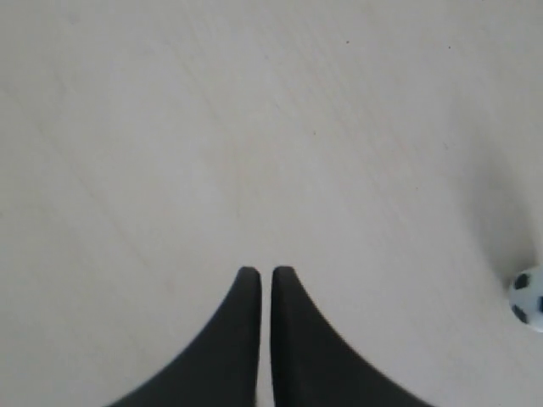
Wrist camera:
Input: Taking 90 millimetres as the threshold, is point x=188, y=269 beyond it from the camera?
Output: Yes.
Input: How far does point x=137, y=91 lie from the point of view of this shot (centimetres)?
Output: 22.2 centimetres.
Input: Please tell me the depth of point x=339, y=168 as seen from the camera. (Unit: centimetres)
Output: 22.9 centimetres.
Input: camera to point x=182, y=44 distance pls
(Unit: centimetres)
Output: 21.9 centimetres.
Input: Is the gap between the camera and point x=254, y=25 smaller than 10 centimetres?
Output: No.
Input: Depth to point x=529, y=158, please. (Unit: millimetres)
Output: 231 millimetres.
